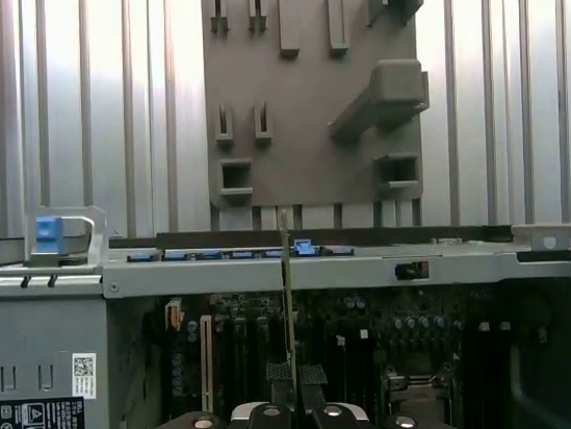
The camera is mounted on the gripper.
Along the camera's viewing axis, the spot at pixel (468, 127) is 16.6 inches out.
The camera sees the spot at pixel (277, 31) at a depth of 15.6 inches.
From the viewpoint of this photo, the spot at pixel (164, 152) is 15.3 inches away.
Along the camera's viewing axis, the spot at pixel (227, 215) is 15.5 inches out.
